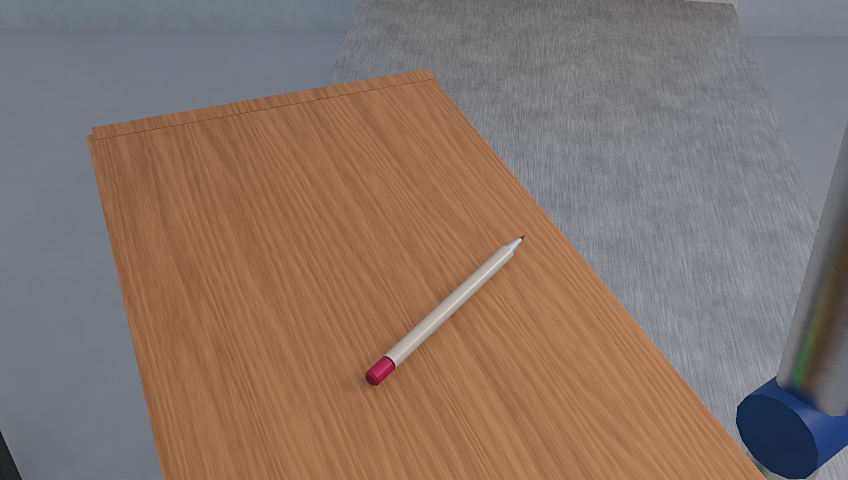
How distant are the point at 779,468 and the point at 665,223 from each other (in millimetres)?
578

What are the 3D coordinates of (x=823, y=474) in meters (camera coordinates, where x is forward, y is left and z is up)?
(1.009, -0.462, -0.271)

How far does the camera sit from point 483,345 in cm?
37.0

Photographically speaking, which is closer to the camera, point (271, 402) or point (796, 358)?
point (271, 402)

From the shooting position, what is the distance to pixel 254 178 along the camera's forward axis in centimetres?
45.6

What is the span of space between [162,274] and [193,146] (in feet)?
0.340

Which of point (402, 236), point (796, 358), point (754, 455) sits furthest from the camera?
point (754, 455)

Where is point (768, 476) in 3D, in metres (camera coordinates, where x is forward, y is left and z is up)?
(0.873, -0.345, -0.237)

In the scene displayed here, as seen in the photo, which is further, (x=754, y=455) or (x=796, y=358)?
(x=754, y=455)

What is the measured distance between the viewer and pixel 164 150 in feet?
1.550

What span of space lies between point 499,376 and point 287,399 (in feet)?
0.282

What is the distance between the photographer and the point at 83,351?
2.218 m

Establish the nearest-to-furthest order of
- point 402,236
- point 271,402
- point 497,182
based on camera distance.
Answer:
point 271,402 < point 402,236 < point 497,182

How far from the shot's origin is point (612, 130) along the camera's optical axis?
1.558m

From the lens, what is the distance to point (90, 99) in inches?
123.54

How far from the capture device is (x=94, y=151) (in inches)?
18.48

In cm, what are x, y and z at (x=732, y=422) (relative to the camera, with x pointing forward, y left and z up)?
(106.3, -37.6, -22.2)

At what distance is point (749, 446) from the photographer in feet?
2.816

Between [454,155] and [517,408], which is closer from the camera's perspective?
[517,408]

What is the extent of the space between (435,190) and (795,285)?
96.8cm

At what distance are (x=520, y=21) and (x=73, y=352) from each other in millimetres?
1374

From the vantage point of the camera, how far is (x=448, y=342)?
0.371m

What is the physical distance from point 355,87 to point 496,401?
25.0 cm
